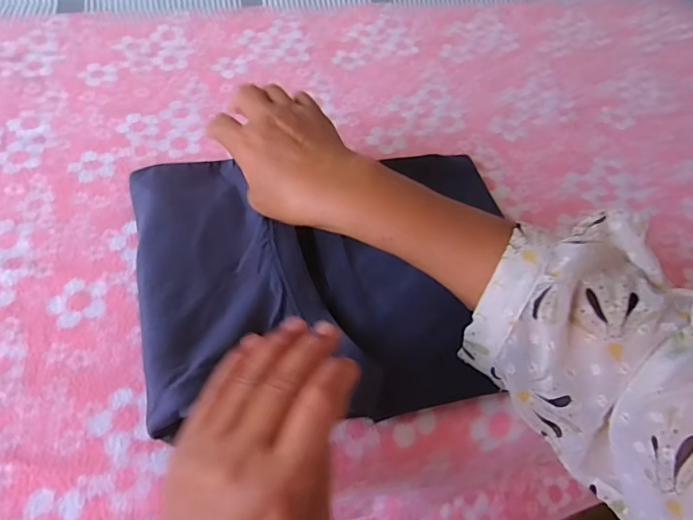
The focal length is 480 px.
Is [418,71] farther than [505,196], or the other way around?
[418,71]

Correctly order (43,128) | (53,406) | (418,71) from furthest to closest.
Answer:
(418,71)
(43,128)
(53,406)

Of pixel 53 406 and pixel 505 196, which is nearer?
pixel 53 406

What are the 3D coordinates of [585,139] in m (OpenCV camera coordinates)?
(0.275, -0.138, 0.567)

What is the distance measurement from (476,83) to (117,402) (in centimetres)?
53.5

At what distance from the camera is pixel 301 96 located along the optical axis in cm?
38.9

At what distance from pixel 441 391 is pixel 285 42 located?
0.490 meters

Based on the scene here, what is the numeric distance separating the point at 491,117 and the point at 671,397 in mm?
390

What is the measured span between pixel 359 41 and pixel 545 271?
0.468 metres

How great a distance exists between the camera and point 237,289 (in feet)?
1.158

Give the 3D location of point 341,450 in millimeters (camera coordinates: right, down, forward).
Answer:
(-4, 124, 308)

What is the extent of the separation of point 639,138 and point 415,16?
1.128ft

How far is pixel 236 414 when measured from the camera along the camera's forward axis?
0.226 metres

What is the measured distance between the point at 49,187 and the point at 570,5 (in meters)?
0.770

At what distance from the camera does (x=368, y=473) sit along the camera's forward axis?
1.050ft

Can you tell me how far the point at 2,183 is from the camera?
0.431 meters

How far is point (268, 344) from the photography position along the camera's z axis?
269 mm

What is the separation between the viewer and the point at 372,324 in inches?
14.00

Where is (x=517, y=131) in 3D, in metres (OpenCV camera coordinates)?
(0.195, -0.147, 0.563)

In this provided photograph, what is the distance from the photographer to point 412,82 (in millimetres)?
597

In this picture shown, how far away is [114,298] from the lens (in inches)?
14.37

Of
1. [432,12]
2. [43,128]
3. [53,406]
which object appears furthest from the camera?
[432,12]

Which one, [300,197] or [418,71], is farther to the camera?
[418,71]
